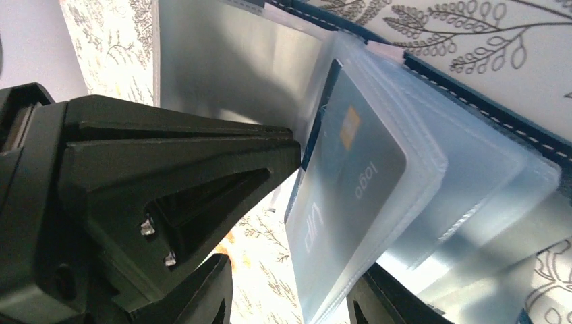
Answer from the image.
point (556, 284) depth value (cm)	8
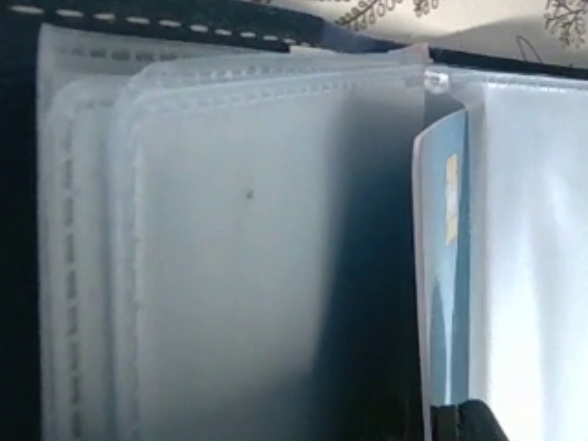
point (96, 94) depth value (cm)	7
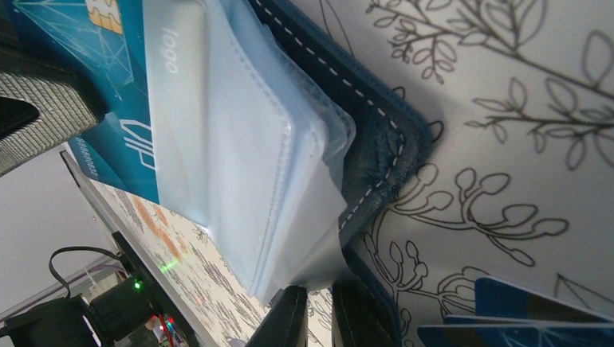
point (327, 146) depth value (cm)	6
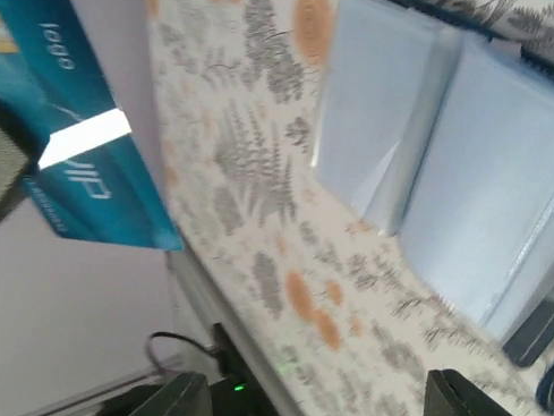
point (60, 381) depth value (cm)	78
